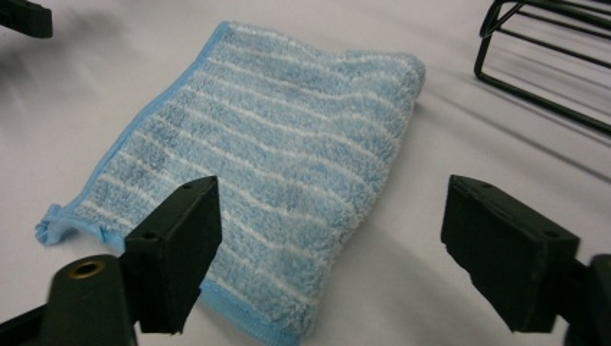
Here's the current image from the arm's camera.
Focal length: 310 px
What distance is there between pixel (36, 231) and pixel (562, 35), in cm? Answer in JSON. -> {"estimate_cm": 33.5}
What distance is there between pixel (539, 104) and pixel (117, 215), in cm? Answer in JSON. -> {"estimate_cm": 22.7}
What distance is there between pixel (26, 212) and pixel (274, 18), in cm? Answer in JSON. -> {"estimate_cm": 22.4}
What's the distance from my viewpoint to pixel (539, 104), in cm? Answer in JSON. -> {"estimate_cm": 16.8}
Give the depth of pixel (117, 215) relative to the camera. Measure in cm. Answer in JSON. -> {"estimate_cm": 15.3}
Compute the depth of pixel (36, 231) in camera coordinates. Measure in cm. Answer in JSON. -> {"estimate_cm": 17.5}
